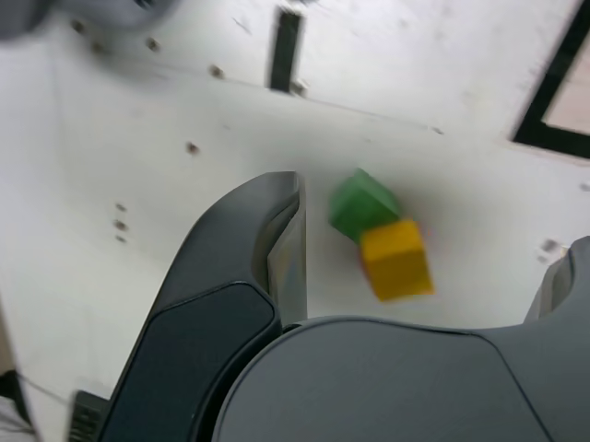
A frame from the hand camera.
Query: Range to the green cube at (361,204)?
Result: ~26.8 centimetres
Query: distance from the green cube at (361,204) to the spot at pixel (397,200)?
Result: ~4.9 centimetres
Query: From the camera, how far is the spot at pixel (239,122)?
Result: ~28.5 centimetres
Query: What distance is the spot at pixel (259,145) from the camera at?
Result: ~29.2 centimetres
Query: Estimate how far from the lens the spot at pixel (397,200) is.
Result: ~30.1 centimetres
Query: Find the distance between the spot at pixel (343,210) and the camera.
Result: ~27.3 centimetres
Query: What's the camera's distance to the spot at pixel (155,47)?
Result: ~26.5 centimetres
